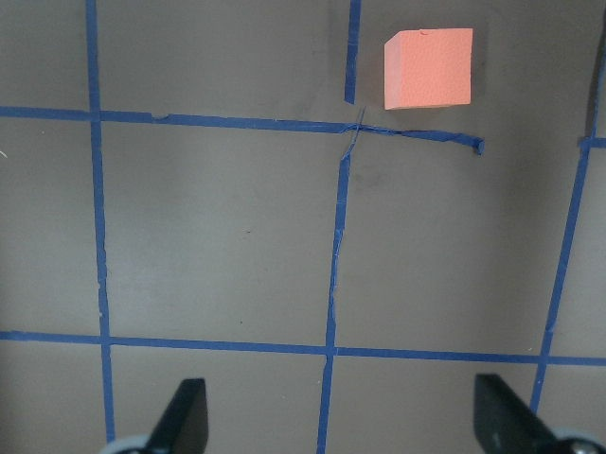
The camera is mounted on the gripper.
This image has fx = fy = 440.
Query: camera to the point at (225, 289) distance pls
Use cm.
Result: The depth is 46.5 cm.
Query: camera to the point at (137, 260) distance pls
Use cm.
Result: The depth is 45.7 cm.
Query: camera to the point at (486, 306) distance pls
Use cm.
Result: The depth is 47.1 cm.
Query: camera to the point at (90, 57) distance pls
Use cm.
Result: The depth is 41.0 cm.
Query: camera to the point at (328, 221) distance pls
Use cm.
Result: The depth is 44.8 cm.
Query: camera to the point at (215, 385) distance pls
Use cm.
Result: The depth is 49.1 cm.
